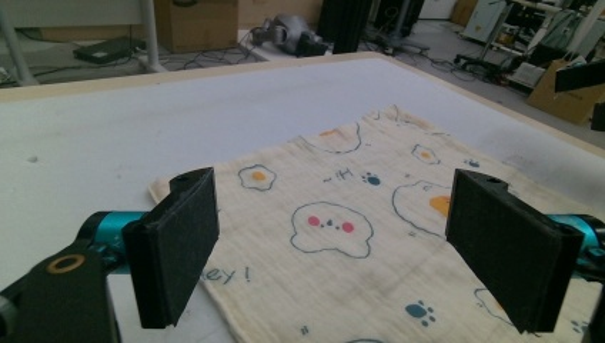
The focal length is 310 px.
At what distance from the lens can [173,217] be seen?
0.234 feet

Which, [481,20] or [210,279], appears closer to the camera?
[210,279]

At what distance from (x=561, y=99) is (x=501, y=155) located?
9.212ft

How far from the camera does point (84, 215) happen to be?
180mm

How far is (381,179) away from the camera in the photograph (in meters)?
0.260

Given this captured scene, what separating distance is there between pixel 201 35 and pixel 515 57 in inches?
111.85

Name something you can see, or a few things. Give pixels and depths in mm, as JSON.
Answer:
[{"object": "cloth", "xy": [343, 172], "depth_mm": 259}]

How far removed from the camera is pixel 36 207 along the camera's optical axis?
17.8 cm

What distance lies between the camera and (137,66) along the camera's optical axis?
6.139 feet

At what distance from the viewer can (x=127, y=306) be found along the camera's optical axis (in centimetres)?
14.4

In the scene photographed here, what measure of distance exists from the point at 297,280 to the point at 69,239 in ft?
0.412

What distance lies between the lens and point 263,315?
5.98 inches

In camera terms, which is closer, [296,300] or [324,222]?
[296,300]

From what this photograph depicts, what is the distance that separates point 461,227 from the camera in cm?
9.4

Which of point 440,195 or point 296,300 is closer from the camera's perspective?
point 296,300

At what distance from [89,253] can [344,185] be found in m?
0.198

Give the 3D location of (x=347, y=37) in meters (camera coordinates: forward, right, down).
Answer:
(1.334, 0.193, -0.577)

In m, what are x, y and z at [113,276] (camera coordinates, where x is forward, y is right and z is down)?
(0.154, -0.095, 0.052)
